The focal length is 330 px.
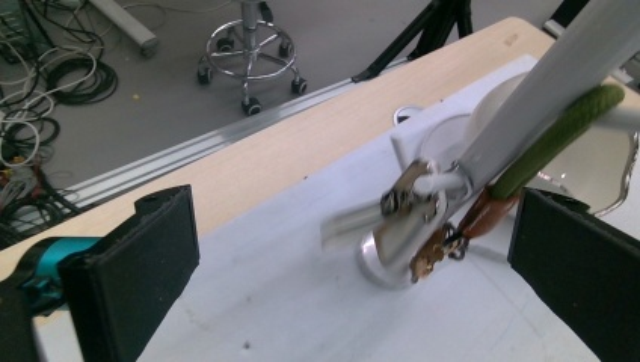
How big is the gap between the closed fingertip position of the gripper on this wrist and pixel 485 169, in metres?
0.075

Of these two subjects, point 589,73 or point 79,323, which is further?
point 589,73

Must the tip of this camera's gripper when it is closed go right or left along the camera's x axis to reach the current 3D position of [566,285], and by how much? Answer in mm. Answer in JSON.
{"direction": "right", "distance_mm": 49}

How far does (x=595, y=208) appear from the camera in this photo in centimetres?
26.3

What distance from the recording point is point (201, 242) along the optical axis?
268 mm

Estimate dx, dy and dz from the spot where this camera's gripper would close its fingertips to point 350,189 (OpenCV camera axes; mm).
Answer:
(20, 0, 199)

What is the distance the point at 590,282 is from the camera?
7.0 cm

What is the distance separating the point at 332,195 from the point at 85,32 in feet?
4.763

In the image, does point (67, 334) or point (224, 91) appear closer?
point (67, 334)

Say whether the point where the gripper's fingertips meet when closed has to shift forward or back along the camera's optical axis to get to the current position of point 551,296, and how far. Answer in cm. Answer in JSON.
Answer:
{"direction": "back", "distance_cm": 3.2}

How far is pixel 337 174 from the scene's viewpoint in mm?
320

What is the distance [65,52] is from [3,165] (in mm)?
488

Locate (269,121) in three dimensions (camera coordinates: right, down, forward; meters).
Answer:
(-0.180, -0.212, 1.160)

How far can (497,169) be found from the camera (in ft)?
0.477

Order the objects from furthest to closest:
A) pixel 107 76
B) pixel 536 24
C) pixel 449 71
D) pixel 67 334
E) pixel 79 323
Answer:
1. pixel 536 24
2. pixel 107 76
3. pixel 449 71
4. pixel 67 334
5. pixel 79 323

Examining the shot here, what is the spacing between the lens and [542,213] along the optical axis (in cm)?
8.4

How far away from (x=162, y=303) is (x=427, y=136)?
0.336 meters

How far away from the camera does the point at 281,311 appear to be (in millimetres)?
248

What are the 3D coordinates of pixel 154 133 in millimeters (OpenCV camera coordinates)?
(-548, -158, 1079)

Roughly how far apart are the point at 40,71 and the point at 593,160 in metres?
1.515

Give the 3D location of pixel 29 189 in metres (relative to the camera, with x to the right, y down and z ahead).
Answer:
(-0.822, 0.023, 0.918)

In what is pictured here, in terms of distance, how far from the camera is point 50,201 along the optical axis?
91.0cm

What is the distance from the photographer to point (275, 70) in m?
1.253

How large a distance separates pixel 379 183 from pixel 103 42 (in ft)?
4.605

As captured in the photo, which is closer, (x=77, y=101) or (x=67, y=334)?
(x=67, y=334)

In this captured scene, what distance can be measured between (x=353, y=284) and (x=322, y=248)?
0.129 feet

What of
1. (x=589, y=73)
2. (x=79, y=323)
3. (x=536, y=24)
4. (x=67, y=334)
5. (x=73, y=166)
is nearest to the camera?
(x=79, y=323)
